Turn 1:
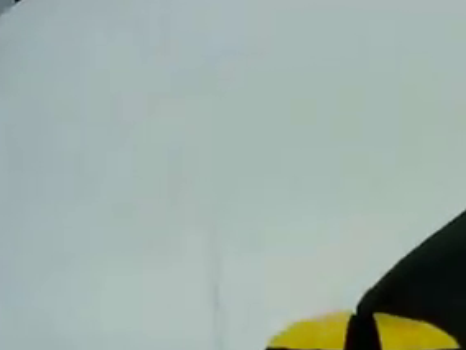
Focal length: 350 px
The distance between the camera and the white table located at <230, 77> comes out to 22 centimeters.
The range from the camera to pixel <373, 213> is 14 centimeters.
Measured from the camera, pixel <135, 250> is 17 centimeters away.
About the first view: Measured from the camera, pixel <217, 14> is 28 centimeters away.
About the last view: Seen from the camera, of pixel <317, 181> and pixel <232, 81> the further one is pixel <232, 81>.
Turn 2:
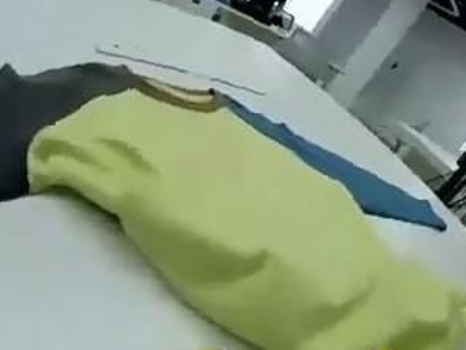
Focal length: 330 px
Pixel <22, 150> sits 17 centimeters from the camera.
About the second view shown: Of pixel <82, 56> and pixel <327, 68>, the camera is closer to pixel <82, 56>.
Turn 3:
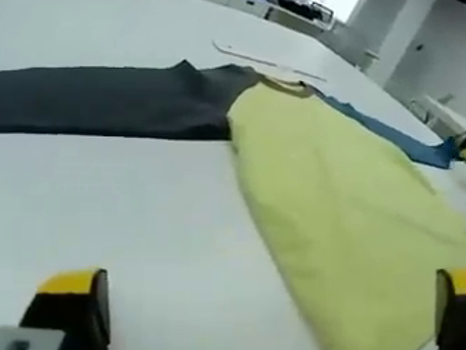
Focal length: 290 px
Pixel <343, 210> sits 25 centimeters from the camera.
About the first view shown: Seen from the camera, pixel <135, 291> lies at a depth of 16 centimeters.
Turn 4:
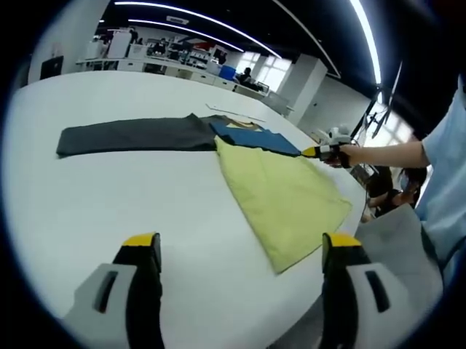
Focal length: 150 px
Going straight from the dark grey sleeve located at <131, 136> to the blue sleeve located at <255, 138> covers 30 centimeters.
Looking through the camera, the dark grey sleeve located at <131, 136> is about 21 centimeters away.
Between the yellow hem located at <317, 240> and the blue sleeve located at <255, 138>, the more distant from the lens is the blue sleeve.
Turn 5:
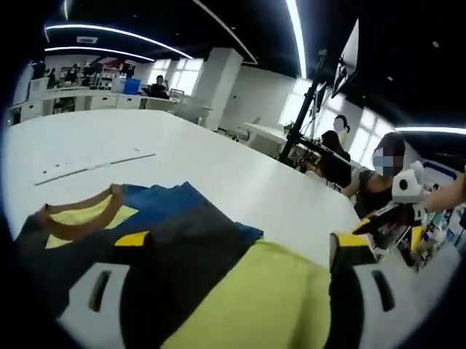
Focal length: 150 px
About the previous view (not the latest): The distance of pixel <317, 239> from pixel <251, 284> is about 14 centimeters.
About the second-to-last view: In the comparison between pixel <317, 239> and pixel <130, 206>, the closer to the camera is pixel <130, 206>.
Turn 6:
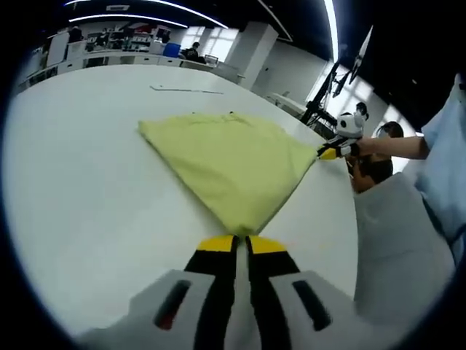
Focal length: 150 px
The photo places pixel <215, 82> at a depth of 71 centimeters.
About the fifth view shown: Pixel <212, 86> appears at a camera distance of 353 centimeters.
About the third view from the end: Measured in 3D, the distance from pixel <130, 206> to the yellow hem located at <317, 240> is 27 centimeters.
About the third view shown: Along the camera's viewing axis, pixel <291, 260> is 19 centimeters out.
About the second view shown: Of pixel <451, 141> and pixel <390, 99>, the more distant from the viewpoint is pixel <390, 99>.
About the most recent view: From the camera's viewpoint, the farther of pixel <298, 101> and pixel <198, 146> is pixel <298, 101>.
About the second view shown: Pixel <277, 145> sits 37 centimeters from the camera.
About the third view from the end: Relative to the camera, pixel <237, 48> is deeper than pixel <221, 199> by 537 centimeters.
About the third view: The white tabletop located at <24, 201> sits 14 centimeters from the camera.
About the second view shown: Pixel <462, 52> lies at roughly 390 centimeters from the camera.
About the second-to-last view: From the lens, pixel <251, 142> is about 230 centimeters away.
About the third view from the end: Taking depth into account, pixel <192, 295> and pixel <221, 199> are 13 centimeters apart.
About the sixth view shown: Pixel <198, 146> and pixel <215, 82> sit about 69 centimeters from each other.
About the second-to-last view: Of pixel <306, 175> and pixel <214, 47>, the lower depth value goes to pixel <306, 175>.
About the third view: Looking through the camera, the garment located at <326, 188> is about 27 centimeters away.
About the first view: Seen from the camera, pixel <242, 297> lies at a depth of 14 centimeters.
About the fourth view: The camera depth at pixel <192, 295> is 9 centimeters.
